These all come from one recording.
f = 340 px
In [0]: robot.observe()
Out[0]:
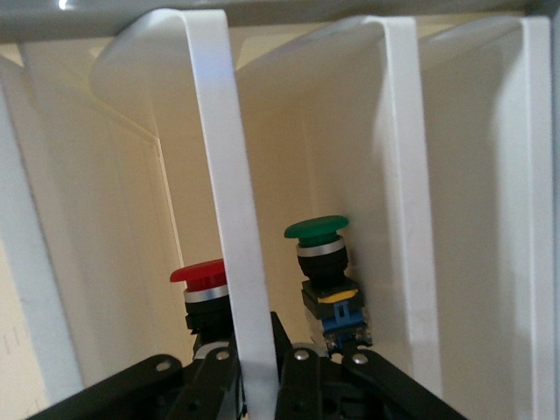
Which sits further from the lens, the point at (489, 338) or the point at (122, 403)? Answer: the point at (489, 338)
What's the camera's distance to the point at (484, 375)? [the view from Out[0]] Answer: Estimated at 19.6 cm.
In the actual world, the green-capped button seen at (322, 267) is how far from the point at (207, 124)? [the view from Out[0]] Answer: Straight line: 11.7 cm.
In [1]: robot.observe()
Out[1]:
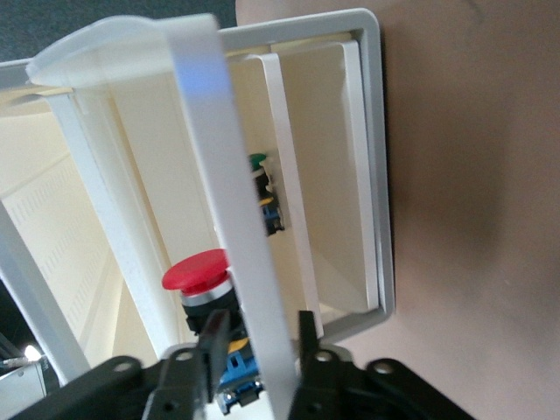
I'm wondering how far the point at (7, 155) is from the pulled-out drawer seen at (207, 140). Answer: approx 23.2 cm
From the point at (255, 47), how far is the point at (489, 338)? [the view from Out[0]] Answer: About 19.2 cm apart.
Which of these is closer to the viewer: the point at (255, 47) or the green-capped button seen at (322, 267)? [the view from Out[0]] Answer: Closer: the point at (255, 47)
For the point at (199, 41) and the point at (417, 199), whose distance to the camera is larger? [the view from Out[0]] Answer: The point at (417, 199), it's more distant.
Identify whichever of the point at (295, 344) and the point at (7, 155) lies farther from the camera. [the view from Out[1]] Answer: The point at (7, 155) is more distant.
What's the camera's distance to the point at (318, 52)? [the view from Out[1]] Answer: That's 26.6 cm.
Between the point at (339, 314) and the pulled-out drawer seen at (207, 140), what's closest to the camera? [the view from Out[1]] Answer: The pulled-out drawer seen at (207, 140) is in front.
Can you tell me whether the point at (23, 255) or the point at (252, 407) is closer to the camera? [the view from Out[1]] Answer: It's the point at (252, 407).
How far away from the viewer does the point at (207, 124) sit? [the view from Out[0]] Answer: I'd say 10.1 cm.
